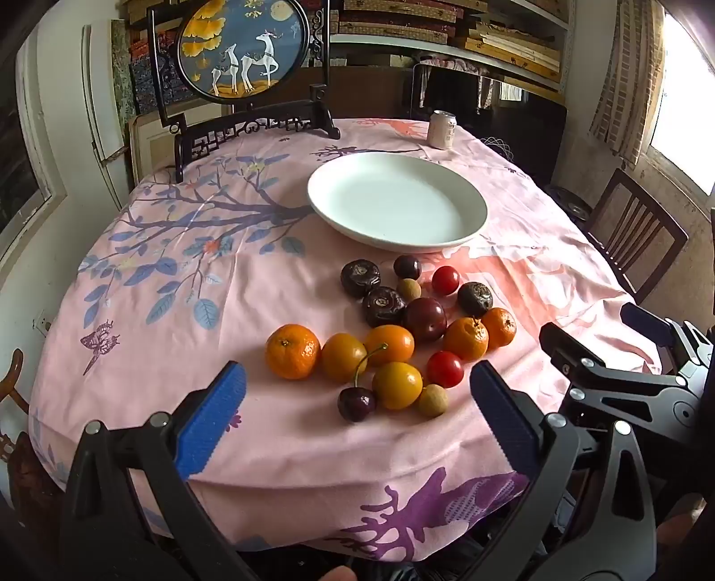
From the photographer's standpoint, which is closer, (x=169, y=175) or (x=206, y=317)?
(x=206, y=317)

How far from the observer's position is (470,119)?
1.130 metres

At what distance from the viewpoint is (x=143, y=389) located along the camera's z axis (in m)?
0.182

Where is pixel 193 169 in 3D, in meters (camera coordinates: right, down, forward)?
(-0.356, -0.248, 0.483)

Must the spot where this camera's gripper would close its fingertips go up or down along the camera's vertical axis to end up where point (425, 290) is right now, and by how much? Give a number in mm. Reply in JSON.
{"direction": "up", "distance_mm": 28}

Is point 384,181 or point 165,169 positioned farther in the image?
point 165,169

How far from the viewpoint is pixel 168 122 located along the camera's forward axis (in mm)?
403

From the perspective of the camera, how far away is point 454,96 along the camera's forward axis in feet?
3.448

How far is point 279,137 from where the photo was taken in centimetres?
58.6

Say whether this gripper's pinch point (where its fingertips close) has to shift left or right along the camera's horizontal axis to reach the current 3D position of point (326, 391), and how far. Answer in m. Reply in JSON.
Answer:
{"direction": "left", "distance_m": 0.024}

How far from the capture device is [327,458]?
148 mm

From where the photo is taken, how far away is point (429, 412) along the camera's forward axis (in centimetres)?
18.4

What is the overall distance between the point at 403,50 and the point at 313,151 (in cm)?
108.0

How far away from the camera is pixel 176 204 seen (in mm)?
390

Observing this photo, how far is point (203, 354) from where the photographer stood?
21.6 centimetres

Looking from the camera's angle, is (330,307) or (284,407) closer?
(284,407)

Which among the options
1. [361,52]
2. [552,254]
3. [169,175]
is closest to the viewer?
[552,254]

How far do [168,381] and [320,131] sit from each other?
646mm

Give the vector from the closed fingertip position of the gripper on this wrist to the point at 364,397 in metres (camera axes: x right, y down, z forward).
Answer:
(0.005, 0.043, 0.047)

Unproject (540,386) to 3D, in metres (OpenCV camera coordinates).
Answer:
(0.170, 0.095, 0.201)

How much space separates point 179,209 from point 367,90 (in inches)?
42.59

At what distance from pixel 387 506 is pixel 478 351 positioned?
0.141m

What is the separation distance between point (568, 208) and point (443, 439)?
146.6 cm

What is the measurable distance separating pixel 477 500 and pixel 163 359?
29.1 centimetres

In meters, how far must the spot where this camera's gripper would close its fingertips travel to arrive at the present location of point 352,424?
0.088

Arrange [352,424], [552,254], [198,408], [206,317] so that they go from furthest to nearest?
[552,254] > [206,317] > [352,424] > [198,408]

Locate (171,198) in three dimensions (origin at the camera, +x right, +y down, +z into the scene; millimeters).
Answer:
(-347, -159, 408)
